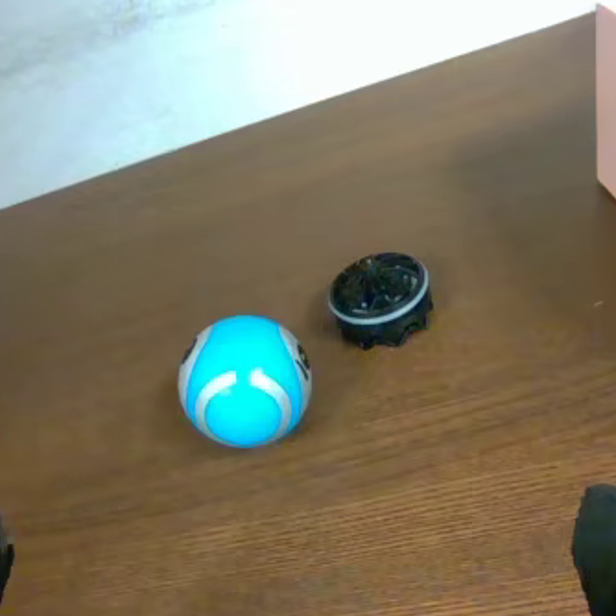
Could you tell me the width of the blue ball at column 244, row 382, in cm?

5.7

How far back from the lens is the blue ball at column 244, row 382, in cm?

25.0

